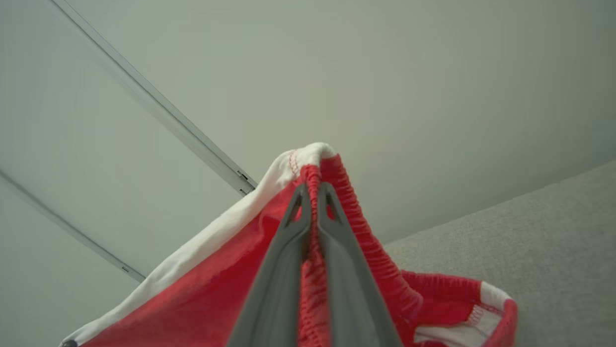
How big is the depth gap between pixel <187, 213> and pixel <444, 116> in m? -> 0.319 metres
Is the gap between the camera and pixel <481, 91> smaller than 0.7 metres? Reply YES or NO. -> YES
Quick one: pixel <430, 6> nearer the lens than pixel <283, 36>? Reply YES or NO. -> YES
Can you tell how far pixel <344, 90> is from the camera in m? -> 0.420 metres
